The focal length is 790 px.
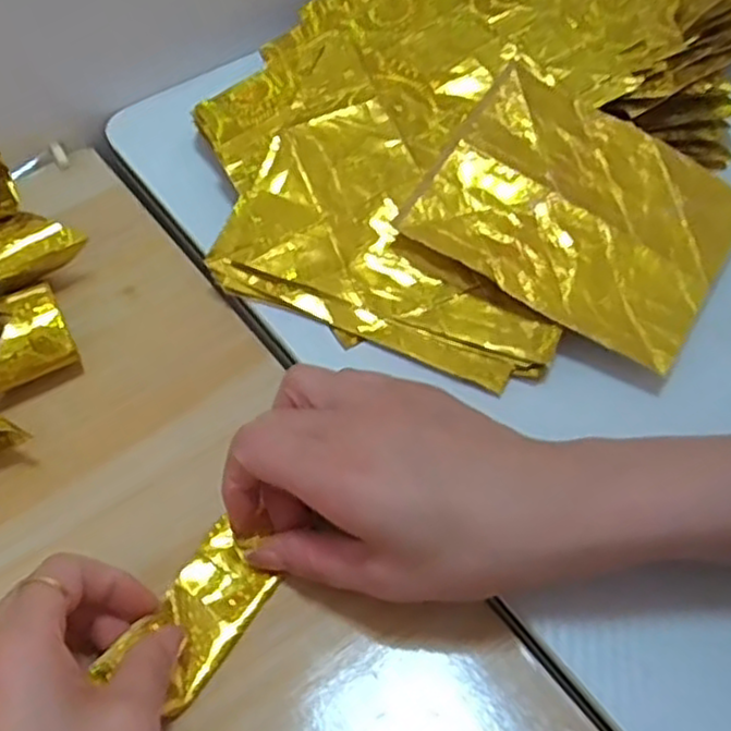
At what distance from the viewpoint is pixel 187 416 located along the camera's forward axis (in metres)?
0.356

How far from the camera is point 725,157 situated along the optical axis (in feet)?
1.331

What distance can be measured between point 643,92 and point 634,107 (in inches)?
0.51

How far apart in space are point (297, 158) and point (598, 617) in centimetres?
23.8

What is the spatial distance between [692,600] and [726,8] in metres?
0.331

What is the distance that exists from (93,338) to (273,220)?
10.8 cm

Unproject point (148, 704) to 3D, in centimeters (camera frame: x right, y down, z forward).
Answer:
(-6.8, 10.7, 24.3)

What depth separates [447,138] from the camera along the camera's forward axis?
1.258ft

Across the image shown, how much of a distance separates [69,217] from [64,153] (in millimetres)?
51

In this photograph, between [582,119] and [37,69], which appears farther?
[37,69]

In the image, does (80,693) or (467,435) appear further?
(467,435)

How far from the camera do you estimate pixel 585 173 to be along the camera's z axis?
0.378 meters

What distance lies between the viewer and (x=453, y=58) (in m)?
0.416

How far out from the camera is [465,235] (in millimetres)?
357

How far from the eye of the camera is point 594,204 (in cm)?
37.2

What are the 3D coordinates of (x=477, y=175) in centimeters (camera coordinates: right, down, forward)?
(5.1, -8.7, 36.8)

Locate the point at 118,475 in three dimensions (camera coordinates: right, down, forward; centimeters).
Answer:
(-11.0, 4.9, 34.2)

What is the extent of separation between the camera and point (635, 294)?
1.175ft

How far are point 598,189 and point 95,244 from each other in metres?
0.257

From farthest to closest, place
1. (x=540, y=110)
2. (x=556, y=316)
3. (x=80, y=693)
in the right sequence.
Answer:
(x=540, y=110) > (x=556, y=316) > (x=80, y=693)

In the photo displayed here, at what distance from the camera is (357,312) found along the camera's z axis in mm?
357

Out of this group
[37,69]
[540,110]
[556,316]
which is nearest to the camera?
[556,316]

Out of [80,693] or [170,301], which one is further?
[170,301]
